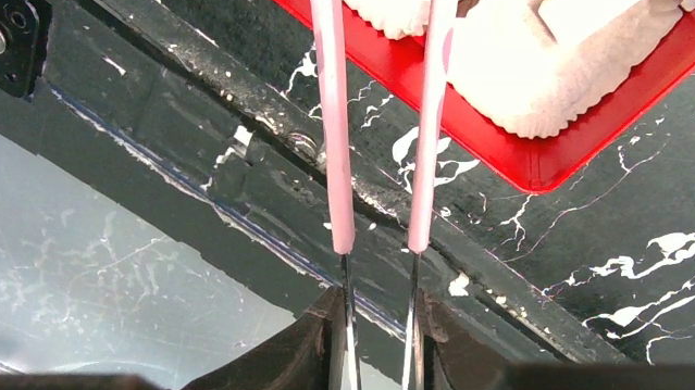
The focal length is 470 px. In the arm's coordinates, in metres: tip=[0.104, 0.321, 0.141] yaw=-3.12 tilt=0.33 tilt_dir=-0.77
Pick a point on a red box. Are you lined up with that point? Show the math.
Red box: pixel (533, 162)
Going straight down, the gripper lands at: (441, 133)
Error right in the image ≈ 0.046 m
Error up in the image ≈ 0.006 m (measured in the arm's xy plane; from this camera angle, the point appears below the landing spot)
Image right, in the arm's axes = (cos(yaw), sin(yaw)) = (cos(-3.12), sin(-3.12)) = (-1.000, -0.022)
Image up, in the arm's axes = (-sin(yaw), cos(yaw)) = (0.022, -1.000)
Move = error right × image right + error up × image up = 0.046 × (-1.000, -0.022) + 0.006 × (0.022, -1.000) = (-0.046, -0.007) m
Goal = tip + move = (0.104, 0.321) + (-0.046, -0.007) = (0.058, 0.314) m
Distance to move = √((-0.046)² + (-0.007)²) = 0.047 m
Lined up (within 0.02 m)? 0.047 ≥ 0.02, so no
